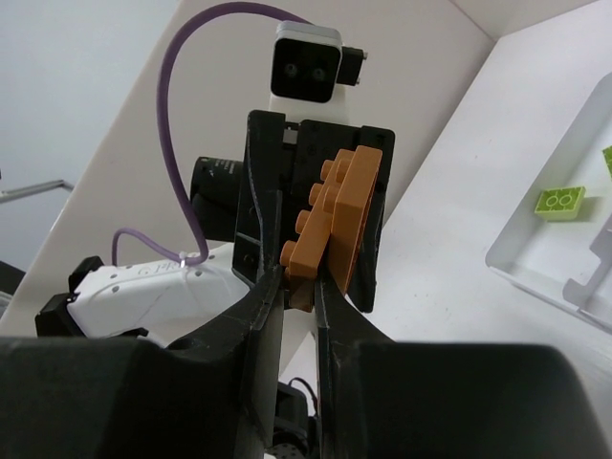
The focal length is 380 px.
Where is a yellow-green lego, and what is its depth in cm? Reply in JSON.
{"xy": [557, 203], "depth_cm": 42.5}
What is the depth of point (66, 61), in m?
1.57
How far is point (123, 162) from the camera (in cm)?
66.2
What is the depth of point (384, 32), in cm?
73.9
